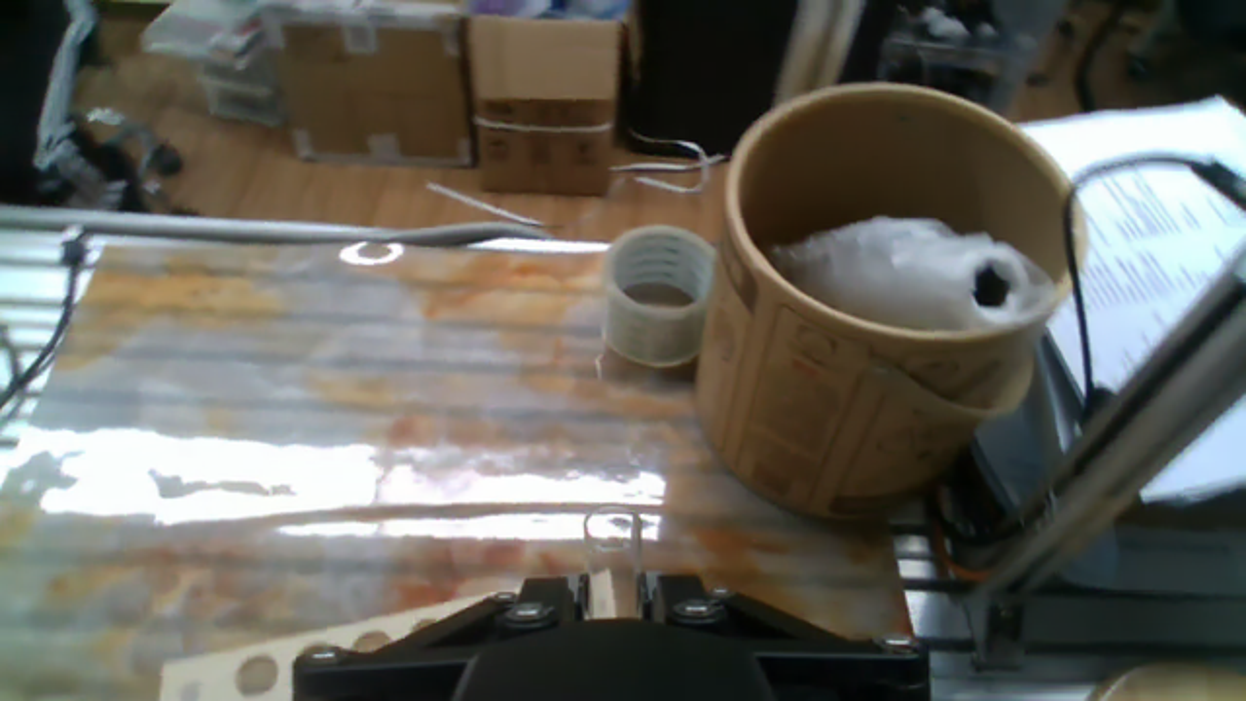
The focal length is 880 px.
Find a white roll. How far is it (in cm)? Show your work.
Pixel: (659, 259)
Edge pixels: (642, 363), (666, 227)
Size in pixels = √((666 - 642)² + (363 - 227)²) = 138 px
True size ≈ 10.9 cm
Distance = focal length × true size / size in pixels = 880 × 10.9 / 138 = 69.5 cm
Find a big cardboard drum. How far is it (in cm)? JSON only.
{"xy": [845, 400], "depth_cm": 49.6}
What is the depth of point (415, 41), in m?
1.752
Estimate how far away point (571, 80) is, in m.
1.716
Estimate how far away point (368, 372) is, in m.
0.667
